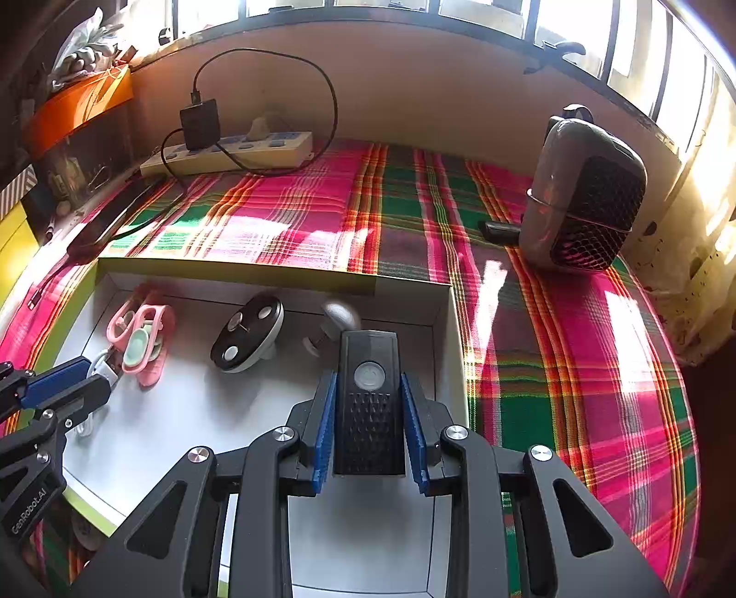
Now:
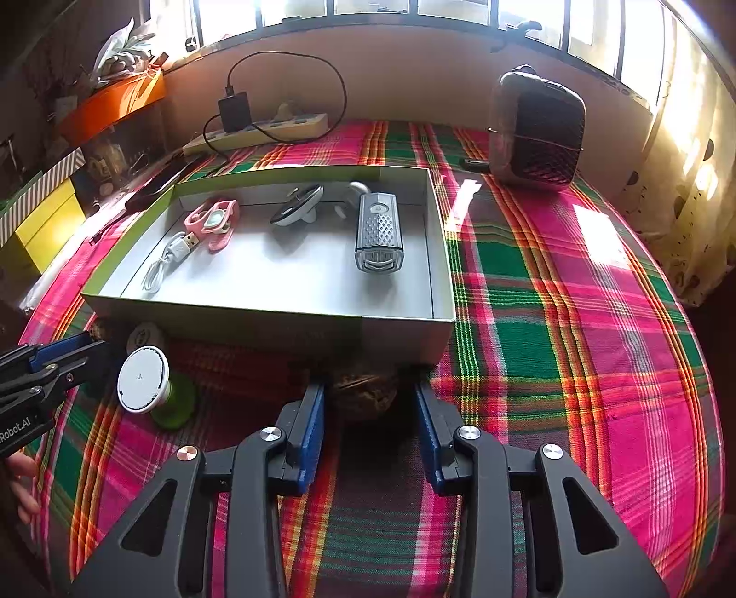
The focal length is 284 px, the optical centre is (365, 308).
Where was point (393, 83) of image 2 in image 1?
[398, 98]
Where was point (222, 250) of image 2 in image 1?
[154, 387]
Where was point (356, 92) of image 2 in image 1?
[351, 108]
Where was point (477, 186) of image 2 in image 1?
[502, 276]
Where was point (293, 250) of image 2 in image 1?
[244, 411]
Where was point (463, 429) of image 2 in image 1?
on the gripper
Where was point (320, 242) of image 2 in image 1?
[281, 404]
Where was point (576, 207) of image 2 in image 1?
[608, 297]
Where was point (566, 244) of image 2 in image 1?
[600, 373]
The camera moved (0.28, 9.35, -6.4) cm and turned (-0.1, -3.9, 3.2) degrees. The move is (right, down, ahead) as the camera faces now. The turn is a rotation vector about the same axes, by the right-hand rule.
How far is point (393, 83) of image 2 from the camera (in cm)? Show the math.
Match in image 1: (398, 98)
Lens distortion: too large to triangulate
Estimated depth: about 37.2 cm
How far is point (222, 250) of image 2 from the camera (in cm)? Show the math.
Match in image 1: (154, 387)
Lens distortion: too large to triangulate
Estimated depth: about 19.3 cm
